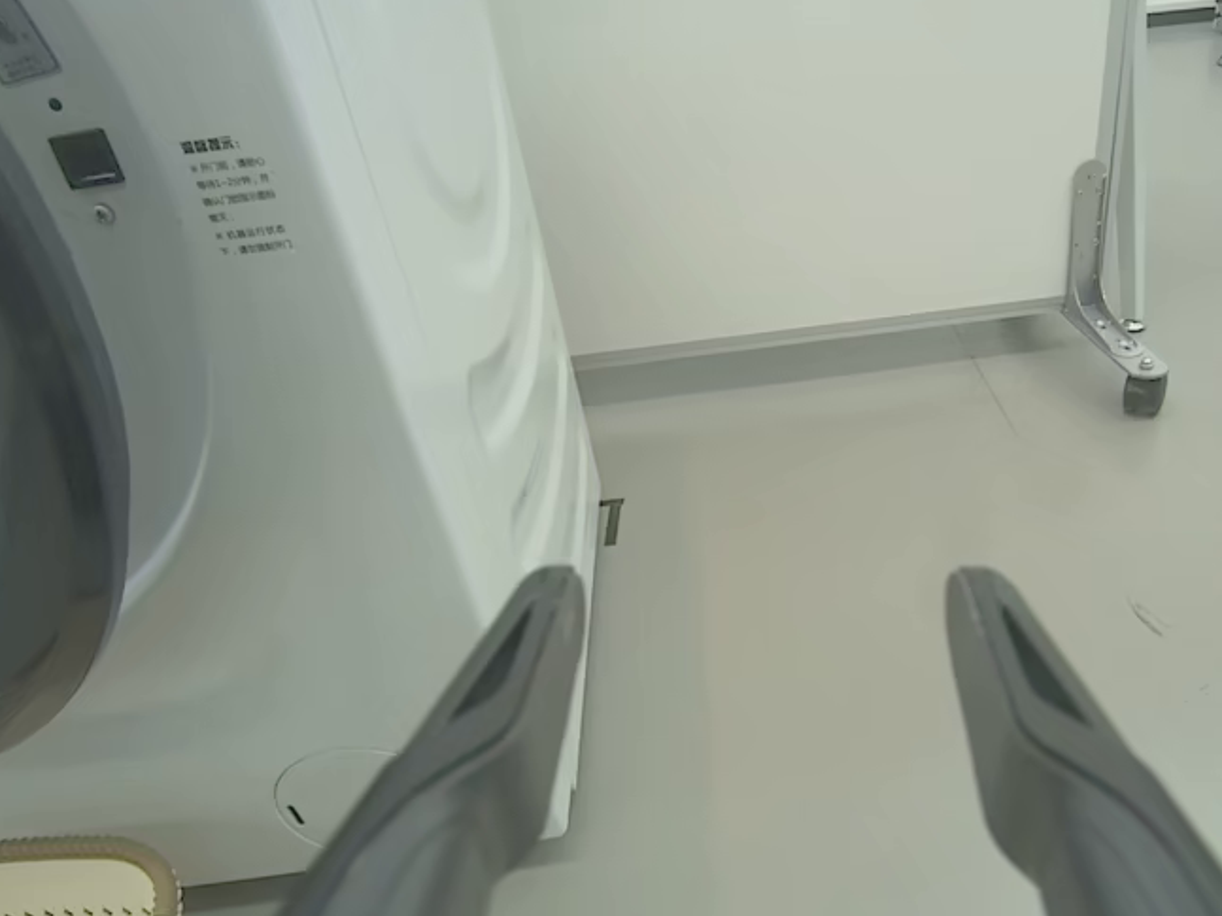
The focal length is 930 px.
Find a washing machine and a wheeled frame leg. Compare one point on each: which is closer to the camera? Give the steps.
Washing machine: at (61, 458), depth: about 33.8 cm
Wheeled frame leg: at (1111, 329), depth: about 102.2 cm
Compare the depths: 33.8 < 102.2
Answer: washing machine
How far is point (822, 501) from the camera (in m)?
0.94
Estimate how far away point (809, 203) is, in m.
0.99
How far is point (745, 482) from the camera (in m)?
0.98
